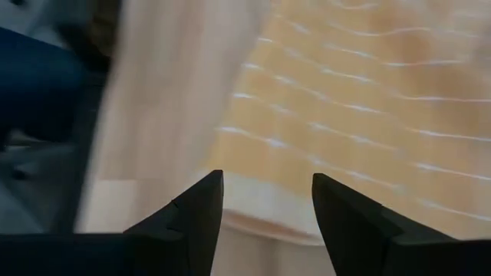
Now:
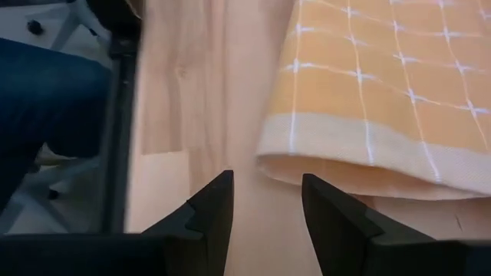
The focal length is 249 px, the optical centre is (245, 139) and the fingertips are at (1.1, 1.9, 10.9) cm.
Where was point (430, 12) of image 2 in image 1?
[354, 88]
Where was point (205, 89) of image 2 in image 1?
[161, 129]
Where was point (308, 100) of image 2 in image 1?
[227, 160]
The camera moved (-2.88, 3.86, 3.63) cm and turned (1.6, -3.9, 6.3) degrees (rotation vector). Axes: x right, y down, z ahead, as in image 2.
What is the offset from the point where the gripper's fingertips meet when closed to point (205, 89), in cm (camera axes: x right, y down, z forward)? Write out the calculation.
Match in image 1: (161, 129)
Lens distortion: small
Without the rotation = (161, 129) rotated by (-1.6, 3.9, -6.3) degrees = (179, 144)
Parallax in y = 144 - 89 = 55 px
Pixels from centre = 144 - 139 = 5 px
Depth = (focal length * move down - pixels from centre * move ahead) / parallax = (249 * 3.86 - 5 * 3.63) / 55 = (961.14 - 18.15) / 55 = 942.99 / 55 = 17.1 cm
Right of the camera = (x - centre x) * depth / focal length = (205 - 245) * 17.1 / 249 = -2.7 cm
Down from the camera = (y - centre y) * depth / focal length = (89 - 139) * 17.1 / 249 = -3.4 cm
From the fingertips = (right, down, depth) - fingertips = (-2.7, -3.4, 17.1) - (1.1, 1.9, 10.9) = (-3.8, -5.3, 6.2) cm
Would closing now pinch that exact spot? no
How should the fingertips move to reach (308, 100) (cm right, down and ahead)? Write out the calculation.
Match in image 1: (227, 160)
Lens distortion: small
Without the rotation = (227, 160) rotated by (-1.6, 3.9, -6.3) degrees = (247, 168)
Parallax in y = 168 - 100 = 68 px
Pixels from centre = 168 - 139 = 29 px
Depth = (focal length * move down - pixels from centre * move ahead) / parallax = (249 * 3.86 - 29 * 3.63) / 68 = (961.14 - 105.27) / 68 = 855.87 / 68 = 12.6 cm
Right of the camera = (x - centre x) * depth / focal length = (308 - 245) * 12.6 / 249 = 3.2 cm
Down from the camera = (y - centre y) * depth / focal length = (100 - 139) * 12.6 / 249 = -2.0 cm
From the fingertips = (right, down, depth) - fingertips = (3.2, -2.0, 12.6) - (1.1, 1.9, 10.9) = (2.1, -3.9, 1.7) cm
Would closing now pinch that exact spot? no
